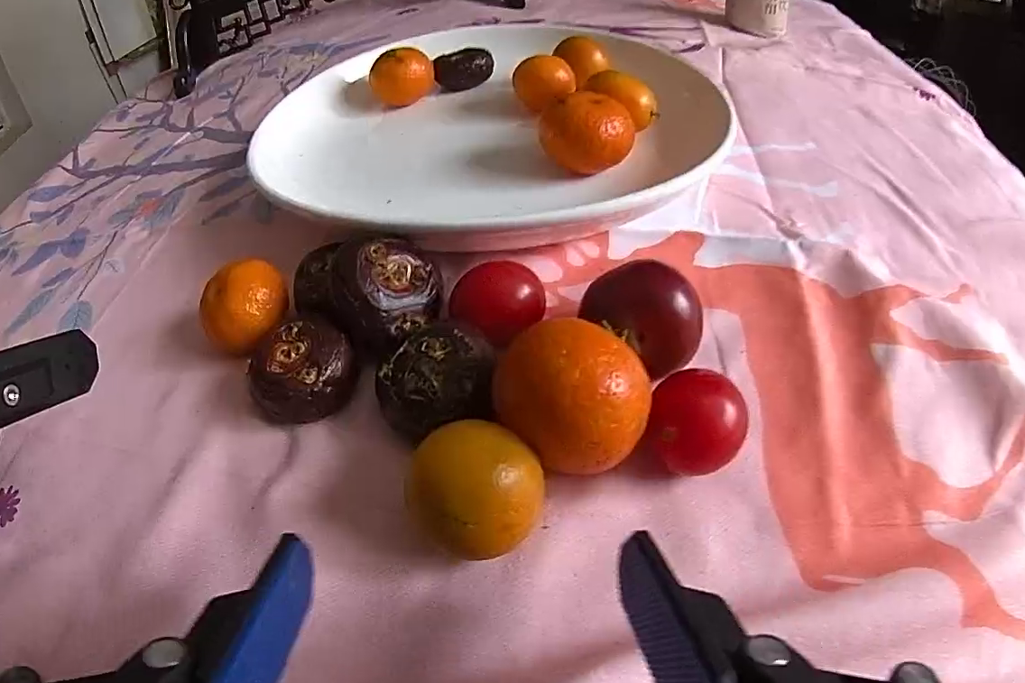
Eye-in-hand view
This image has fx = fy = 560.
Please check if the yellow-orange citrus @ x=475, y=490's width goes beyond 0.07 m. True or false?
False.

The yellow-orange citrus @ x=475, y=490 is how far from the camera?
0.131 m.

